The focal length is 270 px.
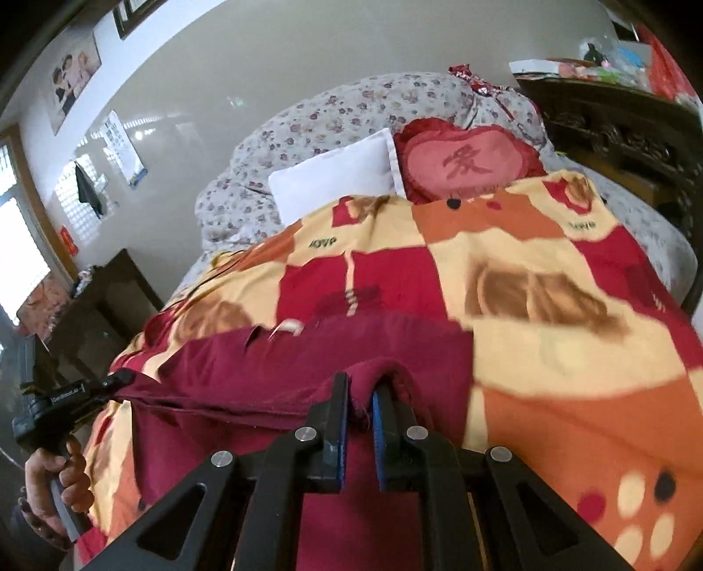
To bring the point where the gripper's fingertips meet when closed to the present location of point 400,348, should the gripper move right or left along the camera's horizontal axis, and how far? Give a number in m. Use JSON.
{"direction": "right", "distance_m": 0.037}

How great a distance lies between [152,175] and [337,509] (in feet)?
5.308

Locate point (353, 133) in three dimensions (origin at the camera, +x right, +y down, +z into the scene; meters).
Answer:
(0.001, -0.551, 0.710)

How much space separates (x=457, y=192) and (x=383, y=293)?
42.9 cm

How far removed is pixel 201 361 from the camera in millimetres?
325

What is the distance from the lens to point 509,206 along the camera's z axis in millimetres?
405

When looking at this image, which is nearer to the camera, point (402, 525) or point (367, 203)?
point (402, 525)

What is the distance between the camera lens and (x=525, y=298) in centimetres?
28.1

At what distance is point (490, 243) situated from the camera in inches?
13.53

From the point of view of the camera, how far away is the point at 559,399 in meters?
0.172

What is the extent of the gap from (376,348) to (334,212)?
1.246 ft

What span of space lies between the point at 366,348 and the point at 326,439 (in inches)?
6.20

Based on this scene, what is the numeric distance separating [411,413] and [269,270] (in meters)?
0.437

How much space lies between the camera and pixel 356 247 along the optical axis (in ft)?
1.438

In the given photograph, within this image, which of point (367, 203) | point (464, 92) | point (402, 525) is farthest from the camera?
point (464, 92)

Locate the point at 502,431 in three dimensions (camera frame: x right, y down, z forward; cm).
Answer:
(12.2, 9.7, 18.2)

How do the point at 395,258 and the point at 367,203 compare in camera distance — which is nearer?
the point at 395,258

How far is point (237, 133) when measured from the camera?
92.6 centimetres

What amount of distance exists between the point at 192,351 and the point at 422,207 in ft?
1.552

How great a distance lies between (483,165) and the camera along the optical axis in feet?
1.875

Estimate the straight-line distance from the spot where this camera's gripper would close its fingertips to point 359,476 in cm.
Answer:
8.0

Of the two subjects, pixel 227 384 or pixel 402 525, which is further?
pixel 227 384

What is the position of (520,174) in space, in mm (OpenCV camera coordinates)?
(426, -351, 529)

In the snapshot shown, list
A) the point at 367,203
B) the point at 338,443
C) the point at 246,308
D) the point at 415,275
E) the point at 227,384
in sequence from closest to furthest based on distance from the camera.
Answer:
1. the point at 338,443
2. the point at 227,384
3. the point at 415,275
4. the point at 246,308
5. the point at 367,203

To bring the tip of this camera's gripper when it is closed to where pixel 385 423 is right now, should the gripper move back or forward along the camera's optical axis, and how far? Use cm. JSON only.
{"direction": "back", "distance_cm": 4.8}

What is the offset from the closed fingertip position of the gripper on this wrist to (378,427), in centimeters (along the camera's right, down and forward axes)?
(0.7, 0.1, -4.7)

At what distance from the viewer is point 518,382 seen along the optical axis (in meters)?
0.196
